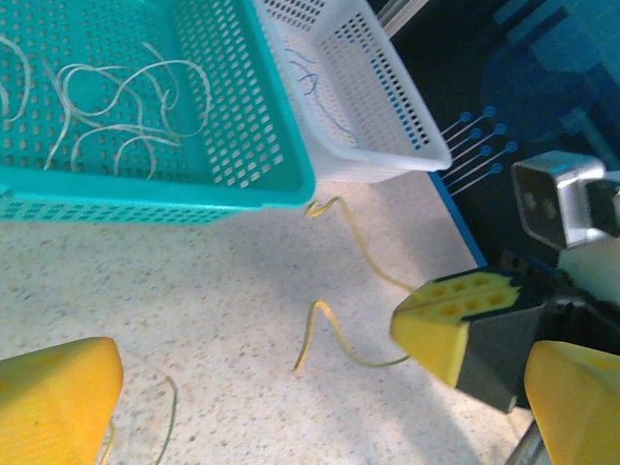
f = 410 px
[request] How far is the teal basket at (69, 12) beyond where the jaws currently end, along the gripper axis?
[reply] 13.9 inches
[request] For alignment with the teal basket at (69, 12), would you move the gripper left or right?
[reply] left
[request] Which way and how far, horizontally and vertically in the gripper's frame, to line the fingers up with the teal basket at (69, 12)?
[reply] 9.4 inches to the left, 2.6 inches up
